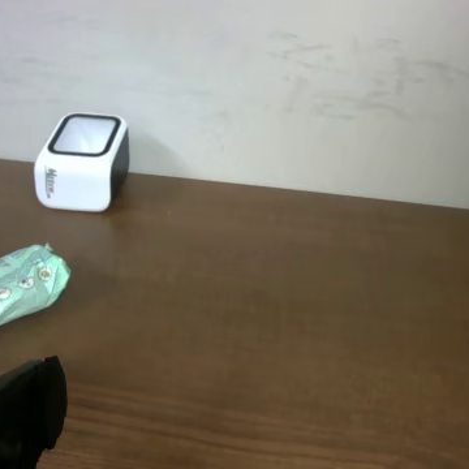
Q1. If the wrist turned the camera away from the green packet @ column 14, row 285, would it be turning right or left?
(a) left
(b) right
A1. (b)

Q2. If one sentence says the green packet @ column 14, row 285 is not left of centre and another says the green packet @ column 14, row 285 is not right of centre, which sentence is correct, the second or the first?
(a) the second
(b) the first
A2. (a)

